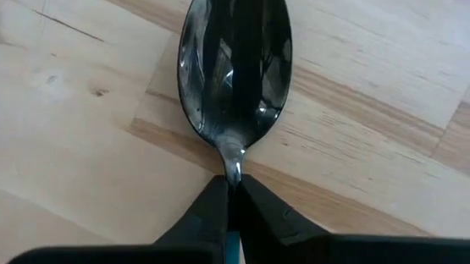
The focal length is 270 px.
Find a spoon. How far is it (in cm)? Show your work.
Position in the image: (235, 48)
Edges: (179, 89), (288, 89)
Apparent span = 288 − 179 = 109 px
Real span ≈ 3.8 cm
Distance = focal length × real span ÷ apparent span = 270 × 3.8 ÷ 109 = 9.4 cm
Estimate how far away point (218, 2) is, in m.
0.088
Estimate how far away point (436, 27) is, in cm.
10.2
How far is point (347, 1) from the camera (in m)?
0.102
